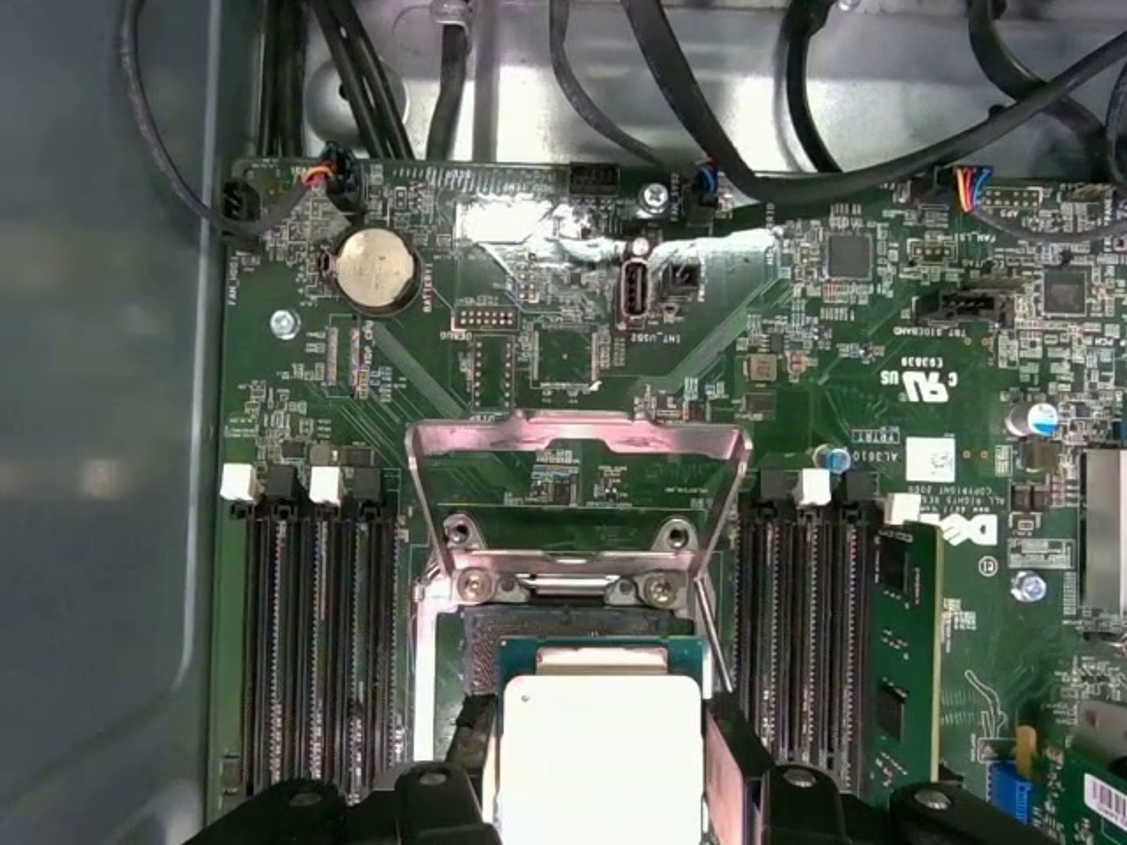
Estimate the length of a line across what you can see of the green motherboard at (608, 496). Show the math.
Actual size ≈ 21.4 cm
Opposite edges: (248, 485), (1084, 511)
Size in the image = √((1084 − 248)² + (511 − 485)²) = 836 px
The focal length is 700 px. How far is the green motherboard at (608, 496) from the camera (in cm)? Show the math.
Distance from the camera = focal length × actual size ÷ size in the image = 700 × 21.4 ÷ 836 = 17.9 cm
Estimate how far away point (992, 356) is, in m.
0.184
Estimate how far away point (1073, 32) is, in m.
0.201
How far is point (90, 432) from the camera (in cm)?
13.4
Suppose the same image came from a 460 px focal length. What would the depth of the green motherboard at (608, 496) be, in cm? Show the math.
Distance from the camera = focal length × actual size ÷ size in the image = 460 × 21.4 ÷ 836 = 11.8 cm
